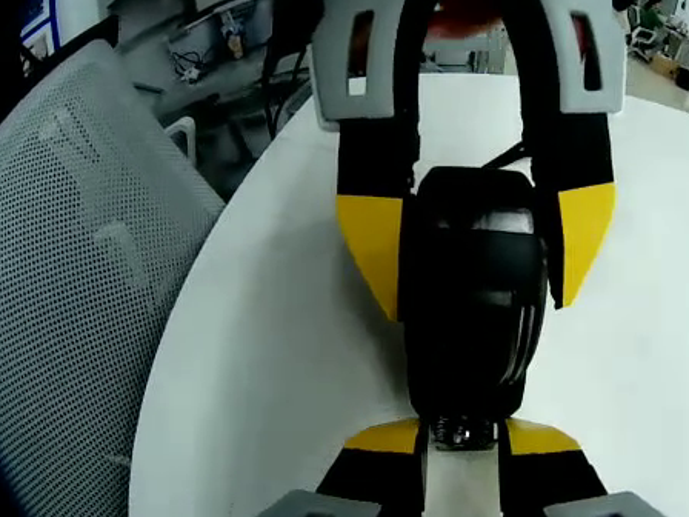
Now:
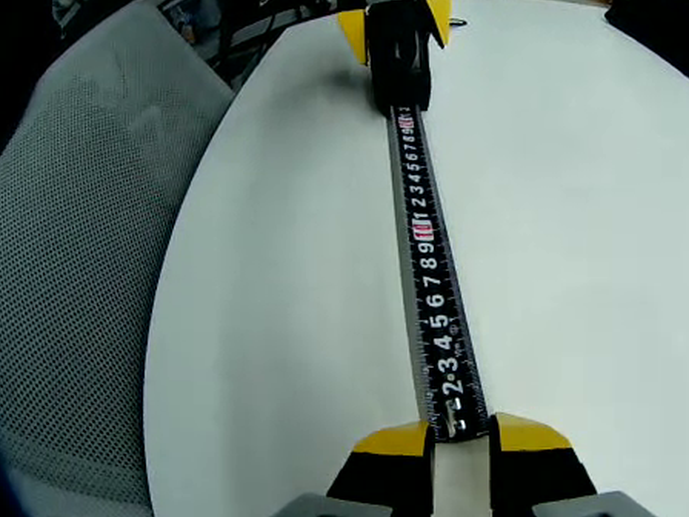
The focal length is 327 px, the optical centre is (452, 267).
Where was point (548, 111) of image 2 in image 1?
[680, 418]
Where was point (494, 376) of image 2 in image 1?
out of view
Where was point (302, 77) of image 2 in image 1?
[308, 218]
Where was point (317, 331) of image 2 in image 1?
out of view
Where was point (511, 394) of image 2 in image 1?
out of view
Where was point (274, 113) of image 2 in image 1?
[253, 302]
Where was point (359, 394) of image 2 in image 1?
out of view
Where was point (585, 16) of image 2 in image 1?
out of view
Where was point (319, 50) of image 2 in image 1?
hidden
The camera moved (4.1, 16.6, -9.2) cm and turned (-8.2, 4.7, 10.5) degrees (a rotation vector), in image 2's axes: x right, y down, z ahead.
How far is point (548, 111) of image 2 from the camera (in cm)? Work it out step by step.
Match in image 1: (680, 418)
Lens distortion: too large to triangulate
Estimated depth ≈ 23.9 cm
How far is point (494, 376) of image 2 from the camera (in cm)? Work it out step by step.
Match in image 1: out of view, so can't triangulate
Estimated depth ≈ 13.8 cm
